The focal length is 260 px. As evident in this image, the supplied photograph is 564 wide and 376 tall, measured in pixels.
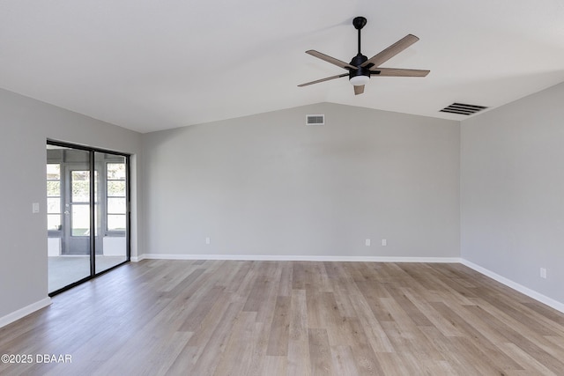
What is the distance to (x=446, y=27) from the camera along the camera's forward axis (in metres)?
2.35

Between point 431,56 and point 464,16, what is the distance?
2.26 ft

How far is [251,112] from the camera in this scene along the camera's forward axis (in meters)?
4.88

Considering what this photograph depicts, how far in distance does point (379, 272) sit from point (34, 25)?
491 cm

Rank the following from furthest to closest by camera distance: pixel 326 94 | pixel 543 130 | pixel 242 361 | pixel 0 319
pixel 326 94 → pixel 543 130 → pixel 0 319 → pixel 242 361

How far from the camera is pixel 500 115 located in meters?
3.84

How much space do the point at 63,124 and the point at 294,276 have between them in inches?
152

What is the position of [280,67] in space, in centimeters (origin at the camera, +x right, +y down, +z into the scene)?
(-2, -151, 320)

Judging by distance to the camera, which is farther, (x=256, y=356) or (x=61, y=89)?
(x=61, y=89)

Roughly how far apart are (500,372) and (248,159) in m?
4.32

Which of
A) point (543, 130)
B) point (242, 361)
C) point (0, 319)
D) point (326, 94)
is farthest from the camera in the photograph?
point (326, 94)

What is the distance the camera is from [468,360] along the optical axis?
2088mm

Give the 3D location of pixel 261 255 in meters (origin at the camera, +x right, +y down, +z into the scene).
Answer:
(-0.40, 1.33, 4.99)

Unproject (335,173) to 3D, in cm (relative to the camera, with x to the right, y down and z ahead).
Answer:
(103, -29, 492)

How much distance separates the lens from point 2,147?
2.64 metres

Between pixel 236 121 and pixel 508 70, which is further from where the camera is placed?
pixel 236 121

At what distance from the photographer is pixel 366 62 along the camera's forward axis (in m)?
2.19

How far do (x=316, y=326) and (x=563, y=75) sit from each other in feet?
12.6

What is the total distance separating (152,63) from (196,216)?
3050mm

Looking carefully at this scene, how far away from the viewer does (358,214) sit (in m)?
4.88

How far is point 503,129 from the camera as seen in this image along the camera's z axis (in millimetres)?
3770

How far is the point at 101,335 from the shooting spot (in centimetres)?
246
